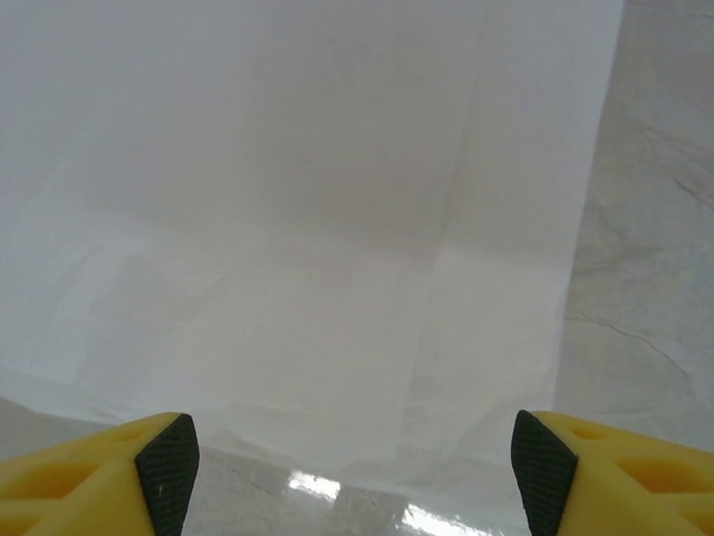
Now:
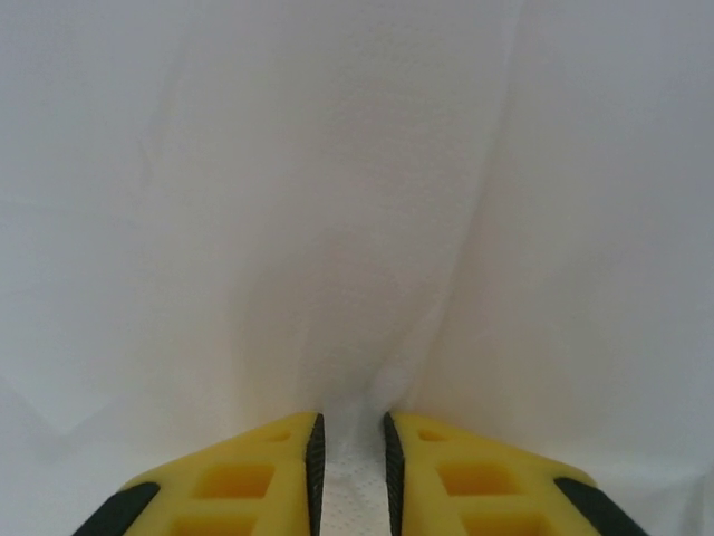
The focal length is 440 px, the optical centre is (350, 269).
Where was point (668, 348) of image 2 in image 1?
[536, 221]
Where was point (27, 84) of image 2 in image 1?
[158, 62]
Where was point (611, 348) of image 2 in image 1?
[506, 221]
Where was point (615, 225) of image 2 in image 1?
[505, 149]
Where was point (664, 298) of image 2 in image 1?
[532, 191]
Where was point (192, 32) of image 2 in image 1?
[271, 37]
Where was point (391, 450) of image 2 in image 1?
on the gripper
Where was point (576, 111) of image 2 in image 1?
[483, 87]
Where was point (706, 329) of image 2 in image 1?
[555, 210]
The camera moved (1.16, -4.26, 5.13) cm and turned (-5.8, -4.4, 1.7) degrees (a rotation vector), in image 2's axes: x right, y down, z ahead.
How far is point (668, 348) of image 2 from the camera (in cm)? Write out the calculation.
In image 1: (536, 221)
Lens distortion: small
Without the rotation = (536, 221) rotated by (5.8, 4.4, -1.7) degrees = (579, 166)
Parallax in y = 166 - 348 = -182 px
Pixels from centre = 166 - 269 = -103 px
Depth = (focal length × move down - pixels from centre × move ahead) / parallax = (440 × (-4.26) - (-103) × 5.13) / (-182) = (-1874.4 - (-528.39)) / (-182) = -1346.01 / (-182) = 7.4 cm
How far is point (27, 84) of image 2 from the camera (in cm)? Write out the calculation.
In image 1: (158, 62)
Lens distortion: small
Without the rotation = (158, 62) rotated by (5.8, 4.4, -1.7) degrees = (181, 18)
Parallax in x = 181 - 27 = 154 px
Pixels from centre = 181 - 350 = -169 px
Depth = (focal length × move right - pixels from centre × move ahead) / parallax = (440 × 1.16 - (-169) × 5.13) / 154 = (510.4 - (-866.97)) / 154 = 1377.37 / 154 = 8.9 cm
